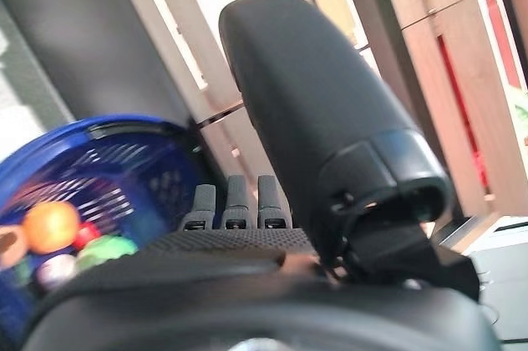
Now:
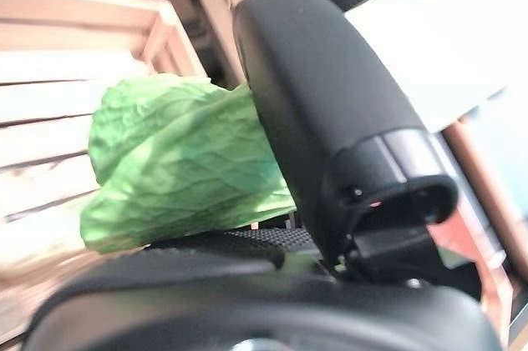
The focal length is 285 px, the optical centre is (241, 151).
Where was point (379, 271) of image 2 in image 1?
on the gripper
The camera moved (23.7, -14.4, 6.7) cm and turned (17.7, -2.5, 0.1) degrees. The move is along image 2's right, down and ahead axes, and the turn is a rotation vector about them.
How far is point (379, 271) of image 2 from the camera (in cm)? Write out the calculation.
In image 1: it moves with the camera, so can't triangulate
Depth ≈ 6.0 cm
